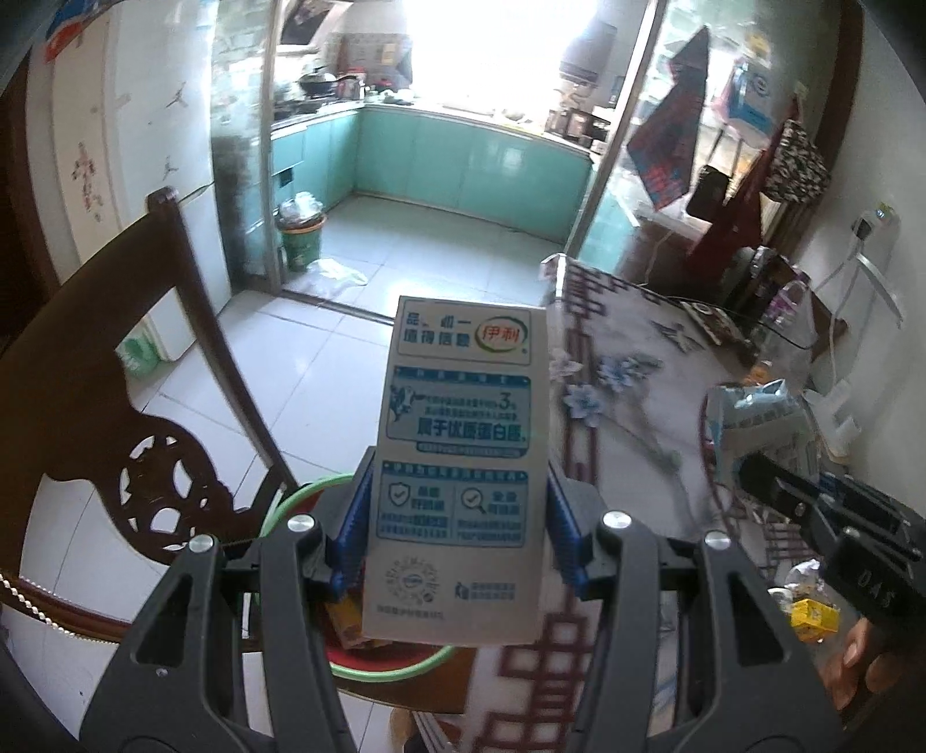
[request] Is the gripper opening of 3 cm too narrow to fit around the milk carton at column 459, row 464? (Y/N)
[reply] Y
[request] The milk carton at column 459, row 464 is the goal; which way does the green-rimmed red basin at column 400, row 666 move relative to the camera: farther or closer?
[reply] Closer
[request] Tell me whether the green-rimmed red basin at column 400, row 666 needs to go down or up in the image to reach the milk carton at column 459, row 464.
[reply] Up
